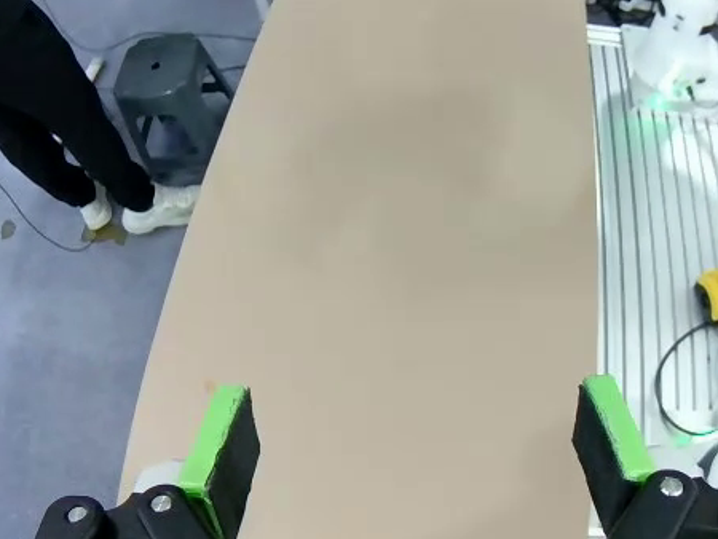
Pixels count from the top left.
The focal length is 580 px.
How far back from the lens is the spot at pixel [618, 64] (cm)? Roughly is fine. ~106 cm.
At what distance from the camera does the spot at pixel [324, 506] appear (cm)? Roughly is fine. ~67 cm.
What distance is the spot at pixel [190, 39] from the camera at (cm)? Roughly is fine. ~169 cm.
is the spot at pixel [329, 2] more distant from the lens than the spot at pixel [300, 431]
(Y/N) Y.
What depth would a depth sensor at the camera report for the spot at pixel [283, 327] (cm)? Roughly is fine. ~77 cm.
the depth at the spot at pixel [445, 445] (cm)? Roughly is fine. ~68 cm.
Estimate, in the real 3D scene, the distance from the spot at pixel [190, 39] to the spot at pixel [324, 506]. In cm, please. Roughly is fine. ~153 cm.
